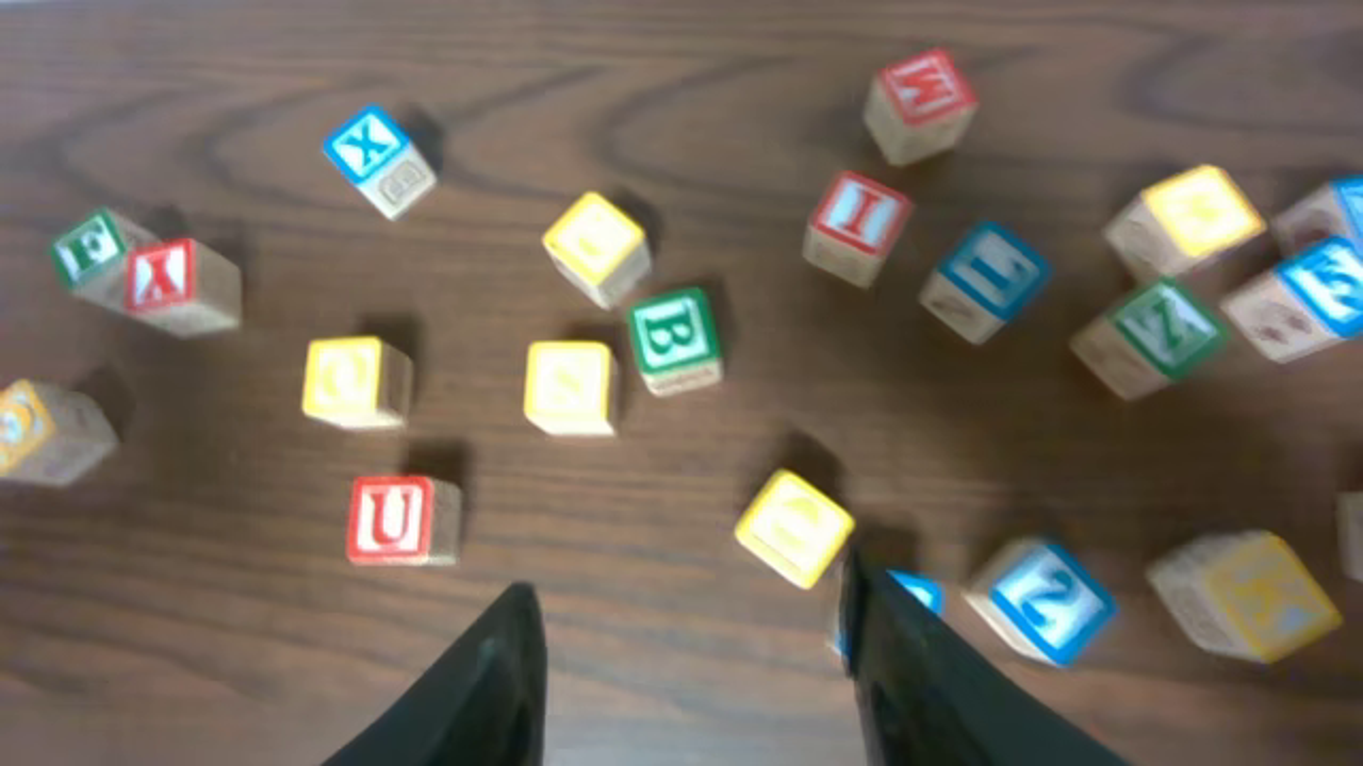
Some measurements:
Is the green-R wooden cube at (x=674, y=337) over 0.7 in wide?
Yes.
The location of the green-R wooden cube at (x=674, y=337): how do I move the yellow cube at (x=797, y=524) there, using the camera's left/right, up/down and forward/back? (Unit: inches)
Left by 1.7 in, up by 2.6 in, forward by 0.9 in.
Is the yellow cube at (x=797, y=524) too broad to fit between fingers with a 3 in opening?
No.
